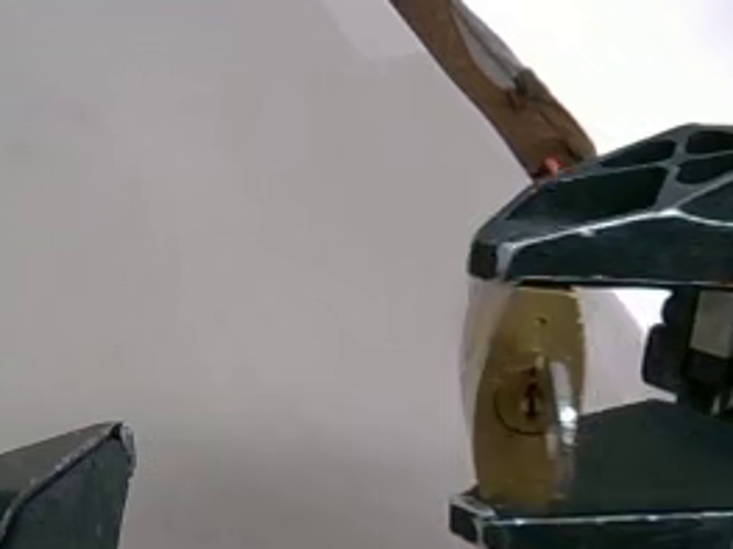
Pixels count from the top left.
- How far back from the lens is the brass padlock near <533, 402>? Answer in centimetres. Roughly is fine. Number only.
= 11
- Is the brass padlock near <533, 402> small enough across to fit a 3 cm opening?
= Yes.
